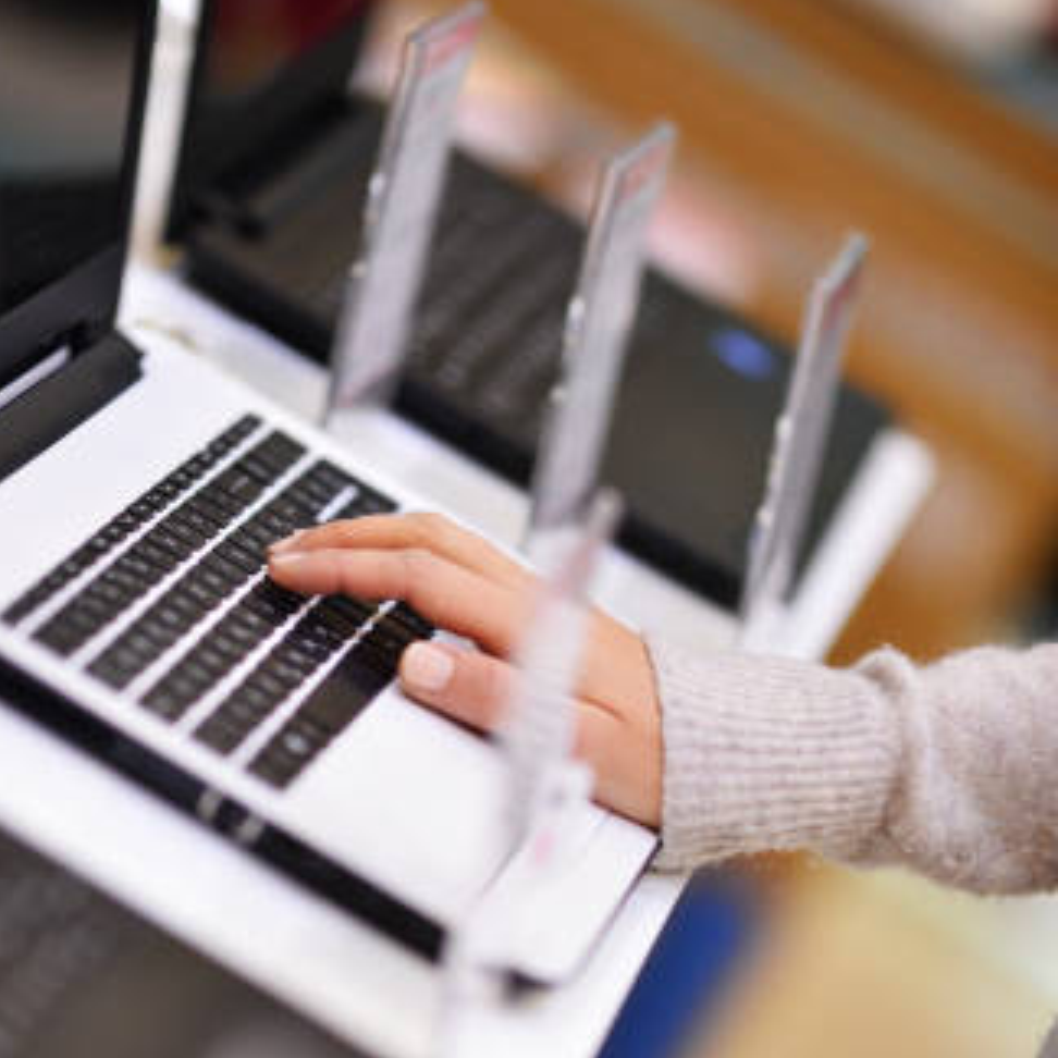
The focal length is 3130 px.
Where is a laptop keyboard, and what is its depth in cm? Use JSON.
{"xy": [223, 605], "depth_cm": 151.2}
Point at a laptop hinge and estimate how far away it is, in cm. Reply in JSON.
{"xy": [8, 439], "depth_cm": 151.7}
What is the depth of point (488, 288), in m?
1.943
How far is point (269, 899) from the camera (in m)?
1.437
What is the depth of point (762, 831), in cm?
159.2
